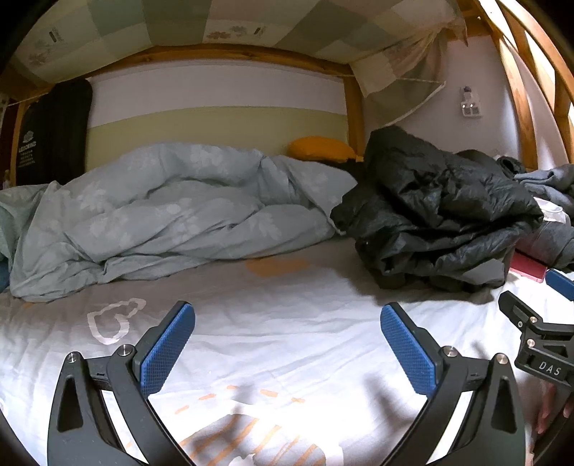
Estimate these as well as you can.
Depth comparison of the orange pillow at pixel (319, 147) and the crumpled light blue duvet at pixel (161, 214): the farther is the orange pillow.
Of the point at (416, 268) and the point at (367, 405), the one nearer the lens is the point at (367, 405).
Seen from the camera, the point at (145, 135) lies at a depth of 77.5 centimeters.
